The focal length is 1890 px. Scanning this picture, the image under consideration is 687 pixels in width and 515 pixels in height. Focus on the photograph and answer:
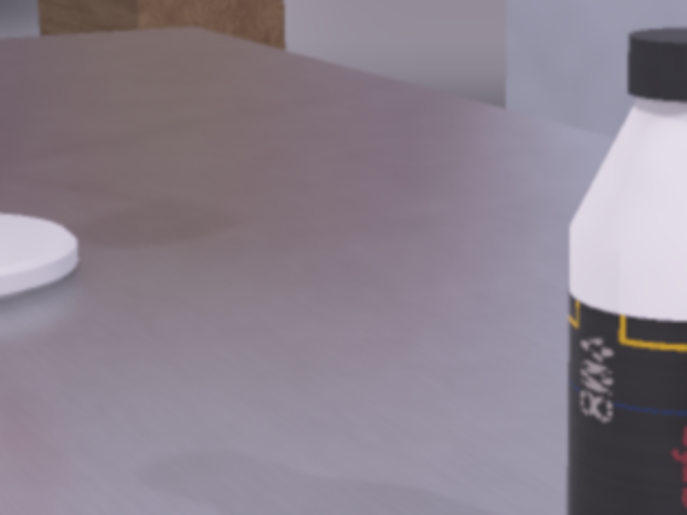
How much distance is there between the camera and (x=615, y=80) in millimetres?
1751

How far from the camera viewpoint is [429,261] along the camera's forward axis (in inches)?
33.13

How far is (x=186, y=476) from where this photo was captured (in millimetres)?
577

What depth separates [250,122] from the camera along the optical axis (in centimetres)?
122.3

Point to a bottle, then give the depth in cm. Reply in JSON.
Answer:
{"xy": [685, 368], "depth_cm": 41.2}
